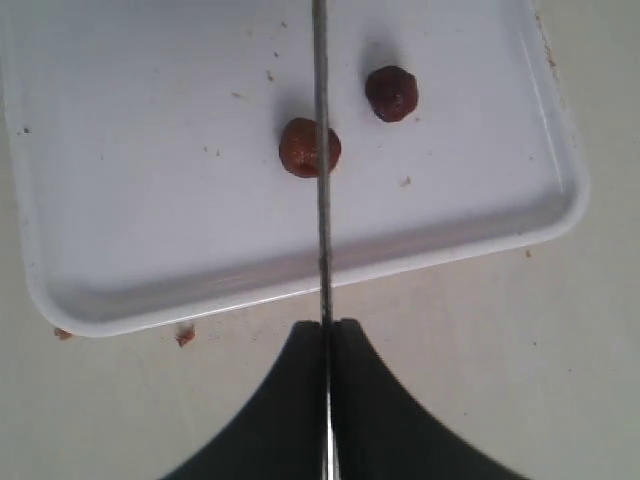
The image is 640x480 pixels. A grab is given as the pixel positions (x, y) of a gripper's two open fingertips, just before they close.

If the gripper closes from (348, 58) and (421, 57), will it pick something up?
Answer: No

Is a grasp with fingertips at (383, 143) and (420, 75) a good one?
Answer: Yes

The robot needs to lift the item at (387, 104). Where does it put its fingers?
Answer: [[344, 74], [428, 127]]

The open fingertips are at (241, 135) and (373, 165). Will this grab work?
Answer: Yes

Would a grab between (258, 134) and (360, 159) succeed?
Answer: Yes

